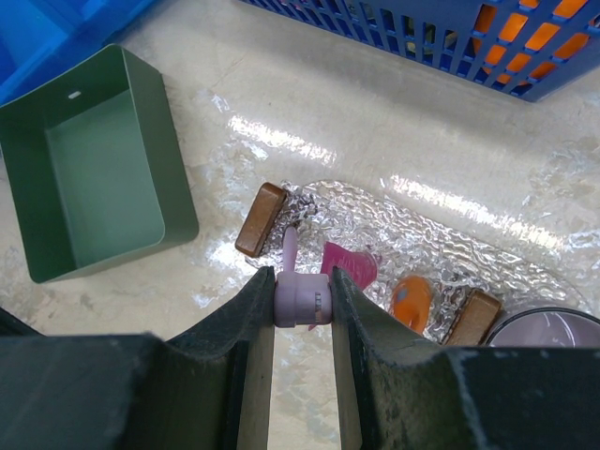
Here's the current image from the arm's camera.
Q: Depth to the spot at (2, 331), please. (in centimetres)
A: 47.0 cm
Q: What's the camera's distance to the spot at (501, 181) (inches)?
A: 12.3 in
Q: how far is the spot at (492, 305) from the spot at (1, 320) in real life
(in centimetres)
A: 57.9 cm
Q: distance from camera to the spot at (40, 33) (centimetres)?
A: 46.1 cm
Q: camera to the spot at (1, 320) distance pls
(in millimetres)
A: 479 mm
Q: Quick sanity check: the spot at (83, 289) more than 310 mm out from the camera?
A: yes
